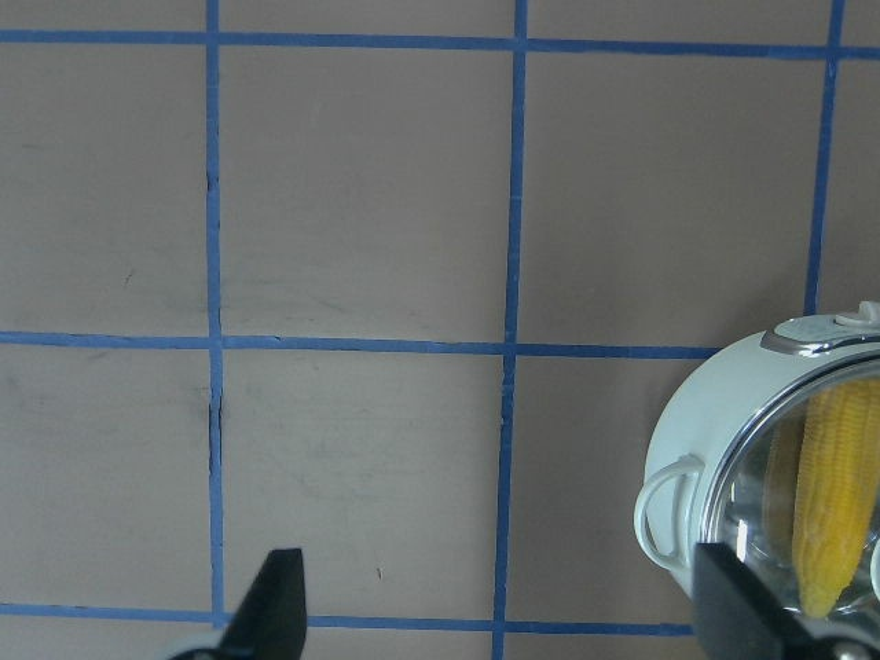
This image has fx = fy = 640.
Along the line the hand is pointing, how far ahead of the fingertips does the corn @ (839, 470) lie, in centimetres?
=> 26.6
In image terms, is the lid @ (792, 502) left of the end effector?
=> no
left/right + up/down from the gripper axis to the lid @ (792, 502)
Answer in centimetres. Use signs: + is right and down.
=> 24.7, 10.2
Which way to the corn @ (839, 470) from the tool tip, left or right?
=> right
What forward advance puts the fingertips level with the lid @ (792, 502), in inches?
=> 11.9
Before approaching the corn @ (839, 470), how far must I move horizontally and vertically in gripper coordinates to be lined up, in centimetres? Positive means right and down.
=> 25.7, 6.6
